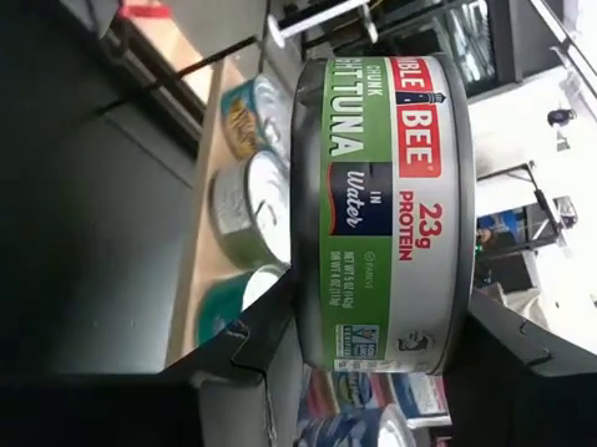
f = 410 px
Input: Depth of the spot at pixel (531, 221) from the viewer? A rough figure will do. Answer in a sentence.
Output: The spot at pixel (531, 221) appears at a camera distance of 4472 mm.
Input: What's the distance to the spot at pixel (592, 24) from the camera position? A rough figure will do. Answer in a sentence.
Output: The spot at pixel (592, 24) sits 3074 mm from the camera.
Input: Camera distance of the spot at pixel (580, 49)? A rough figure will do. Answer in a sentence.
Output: The spot at pixel (580, 49) has a depth from the camera of 3112 mm.
